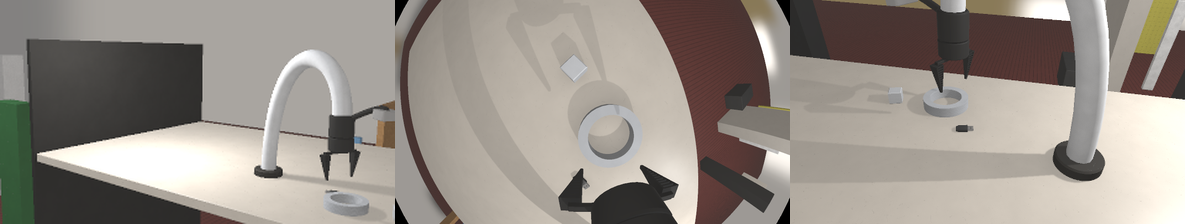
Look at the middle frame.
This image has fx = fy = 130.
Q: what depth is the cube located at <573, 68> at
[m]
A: 0.19
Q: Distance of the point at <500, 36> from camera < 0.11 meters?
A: No
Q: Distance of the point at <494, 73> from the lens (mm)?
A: 211
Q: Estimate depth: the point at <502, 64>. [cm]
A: 21
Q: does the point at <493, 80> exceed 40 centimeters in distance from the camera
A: No
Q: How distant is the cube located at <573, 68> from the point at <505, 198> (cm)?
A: 35
